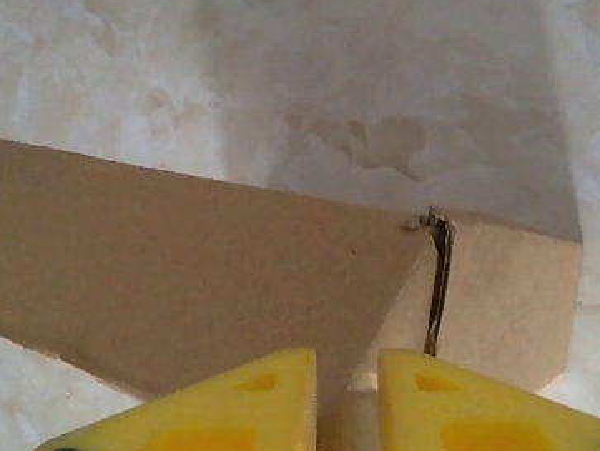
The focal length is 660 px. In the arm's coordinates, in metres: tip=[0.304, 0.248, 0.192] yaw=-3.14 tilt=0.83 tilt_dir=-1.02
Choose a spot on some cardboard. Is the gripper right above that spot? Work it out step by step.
Cardboard: pixel (157, 280)
Going straight down, the gripper lands at: (505, 342)
Gap right in the image ≈ -0.054 m
Gap up in the image ≈ 0.014 m
Image right, in the arm's axes = (cos(yaw), sin(yaw)) = (cos(-3.14), sin(-3.14)) = (-1.000, -0.002)
Image up, in the arm's axes = (-sin(yaw), cos(yaw)) = (0.002, -1.000)
Move = gap right × image right + gap up × image up = -0.054 × (-1.000, -0.002) + 0.014 × (0.002, -1.000) = (0.054, -0.014) m
Target = tip + move = (0.304, 0.248) + (0.054, -0.014) = (0.358, 0.234) m
Length of the move = √(0.054² + (-0.014)²) = 0.056 m
Lined up (within 0.02 m)? 0.056 ≥ 0.02, so no
